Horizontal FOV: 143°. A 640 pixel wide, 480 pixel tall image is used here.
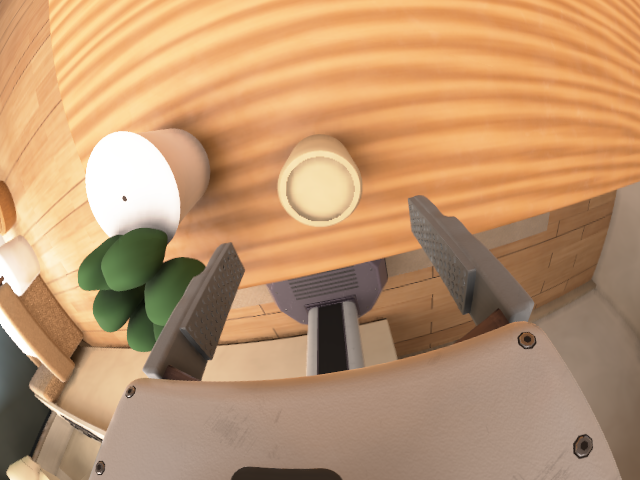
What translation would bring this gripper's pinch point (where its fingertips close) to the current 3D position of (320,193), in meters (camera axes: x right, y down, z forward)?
(0.000, -0.040, 0.079)

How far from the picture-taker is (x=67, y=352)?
146.4 centimetres

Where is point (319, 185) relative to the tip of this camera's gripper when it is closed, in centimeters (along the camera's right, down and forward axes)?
(-0.1, -4.6, 7.6)

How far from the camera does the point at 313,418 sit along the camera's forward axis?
0.037m

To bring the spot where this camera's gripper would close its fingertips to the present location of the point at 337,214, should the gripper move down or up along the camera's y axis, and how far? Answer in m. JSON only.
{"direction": "up", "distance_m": 0.022}

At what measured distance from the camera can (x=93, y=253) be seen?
183 millimetres

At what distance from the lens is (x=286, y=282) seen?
1.024 meters

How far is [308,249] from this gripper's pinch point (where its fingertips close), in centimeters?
22.7

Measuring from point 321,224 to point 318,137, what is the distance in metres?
0.100

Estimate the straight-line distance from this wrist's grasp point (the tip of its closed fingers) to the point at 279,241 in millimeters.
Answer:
227

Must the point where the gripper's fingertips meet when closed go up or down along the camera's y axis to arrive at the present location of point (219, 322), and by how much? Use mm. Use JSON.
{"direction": "down", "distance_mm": 42}

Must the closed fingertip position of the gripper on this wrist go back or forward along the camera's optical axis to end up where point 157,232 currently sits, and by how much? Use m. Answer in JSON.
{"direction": "forward", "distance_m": 0.065}

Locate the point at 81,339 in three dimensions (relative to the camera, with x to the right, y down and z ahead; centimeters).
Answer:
(-250.3, 104.4, 170.5)

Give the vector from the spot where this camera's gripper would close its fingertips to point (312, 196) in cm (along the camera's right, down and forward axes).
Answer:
(-0.7, -3.7, 8.1)

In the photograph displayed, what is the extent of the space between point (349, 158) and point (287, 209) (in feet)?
0.233

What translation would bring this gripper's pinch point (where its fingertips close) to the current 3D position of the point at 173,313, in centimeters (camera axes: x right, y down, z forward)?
(-6.5, 3.4, -5.0)

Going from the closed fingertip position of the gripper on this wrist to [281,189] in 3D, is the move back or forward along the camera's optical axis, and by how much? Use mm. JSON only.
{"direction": "forward", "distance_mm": 72}

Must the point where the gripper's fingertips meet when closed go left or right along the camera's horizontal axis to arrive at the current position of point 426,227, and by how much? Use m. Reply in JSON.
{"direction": "right", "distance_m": 0.048}

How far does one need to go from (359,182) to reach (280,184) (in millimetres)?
68

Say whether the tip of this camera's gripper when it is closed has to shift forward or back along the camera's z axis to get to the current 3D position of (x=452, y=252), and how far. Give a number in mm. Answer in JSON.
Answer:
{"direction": "back", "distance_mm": 61}
